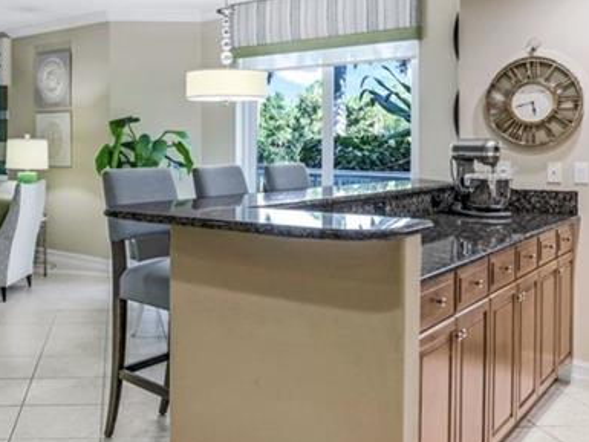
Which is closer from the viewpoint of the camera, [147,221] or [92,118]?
[147,221]

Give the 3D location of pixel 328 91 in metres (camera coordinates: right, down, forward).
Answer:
(0.24, -1.10, 5.72)

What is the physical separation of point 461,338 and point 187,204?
3.60 ft

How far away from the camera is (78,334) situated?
168 inches

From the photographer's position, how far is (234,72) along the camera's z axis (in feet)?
14.2

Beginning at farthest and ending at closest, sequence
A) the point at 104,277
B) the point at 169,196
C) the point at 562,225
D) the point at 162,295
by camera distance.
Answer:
the point at 104,277, the point at 562,225, the point at 169,196, the point at 162,295

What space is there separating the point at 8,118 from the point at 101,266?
81.0 inches

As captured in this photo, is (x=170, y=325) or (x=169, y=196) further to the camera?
(x=169, y=196)

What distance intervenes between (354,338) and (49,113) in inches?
208

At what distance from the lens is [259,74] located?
447 centimetres

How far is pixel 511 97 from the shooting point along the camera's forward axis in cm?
411

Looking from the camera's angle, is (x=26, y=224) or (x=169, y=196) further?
(x=26, y=224)

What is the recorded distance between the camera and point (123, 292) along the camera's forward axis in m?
2.76

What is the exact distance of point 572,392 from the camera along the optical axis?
156 inches

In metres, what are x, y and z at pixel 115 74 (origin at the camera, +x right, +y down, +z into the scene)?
(-1.66, -1.37, 5.95)

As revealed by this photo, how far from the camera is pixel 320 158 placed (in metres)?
5.85

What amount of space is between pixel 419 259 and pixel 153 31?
15.3 feet

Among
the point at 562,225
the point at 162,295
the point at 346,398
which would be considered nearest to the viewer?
the point at 346,398

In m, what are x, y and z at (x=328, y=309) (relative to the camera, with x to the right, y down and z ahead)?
(0.08, 0.24, 2.02)

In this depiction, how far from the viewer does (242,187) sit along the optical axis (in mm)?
3883

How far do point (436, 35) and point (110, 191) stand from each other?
3091mm

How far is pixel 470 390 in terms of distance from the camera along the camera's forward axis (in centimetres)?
254

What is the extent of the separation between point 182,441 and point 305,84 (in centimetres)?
406
